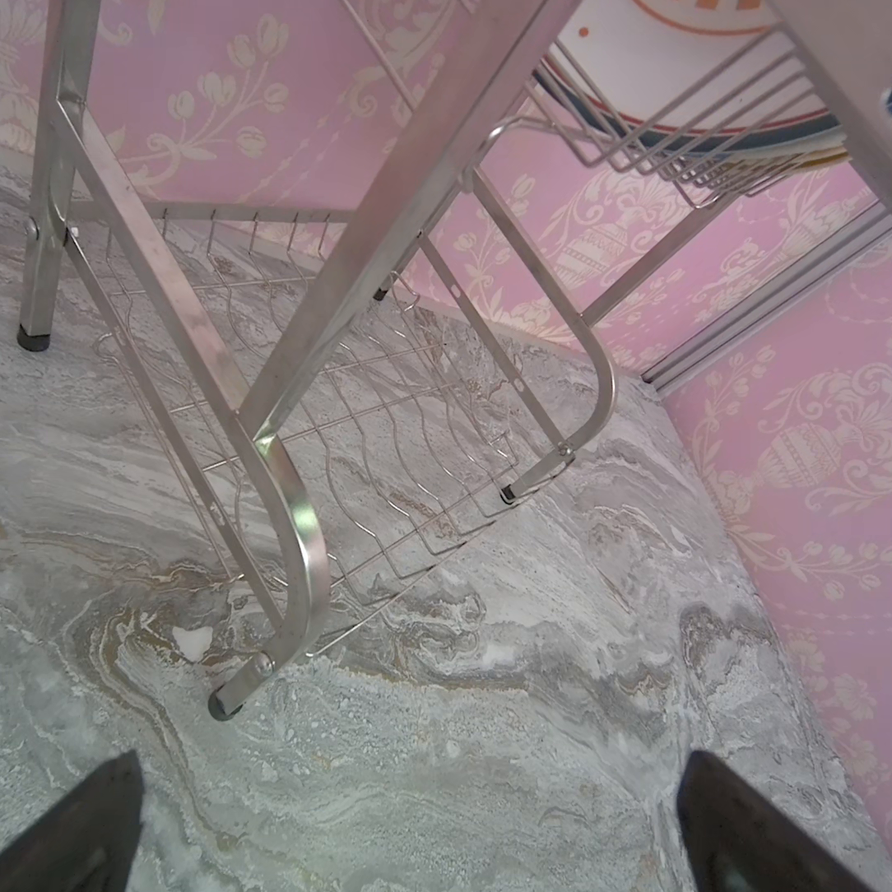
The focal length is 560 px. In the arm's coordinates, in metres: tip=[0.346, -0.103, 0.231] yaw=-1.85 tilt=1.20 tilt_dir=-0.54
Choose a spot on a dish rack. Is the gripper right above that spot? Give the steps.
Dish rack: at (298, 374)
Going straight down, the gripper lands at: (116, 873)
Offset right in the image ≈ -0.019 m, after correcting for the viewing angle (in raw pixels, the point is right of the landing spot)
Offset up in the image ≈ 0.110 m
Image right, in the arm's axes = (cos(yaw), sin(yaw)) = (cos(-1.85), sin(-1.85)) = (-0.276, -0.961)
Image up, in the arm's axes = (-sin(yaw), cos(yaw)) = (0.961, -0.276)
Move = offset right × image right + offset up × image up = -0.019 × (-0.276, -0.961) + 0.110 × (0.961, -0.276) = (0.111, -0.012) m
New position = tip + move = (0.346, -0.103) + (0.111, -0.012) = (0.457, -0.115) m
Distance to move = √(0.111² + (-0.012)²) = 0.112 m
Lined up (within 0.02 m)? 0.112 ≥ 0.02, so no
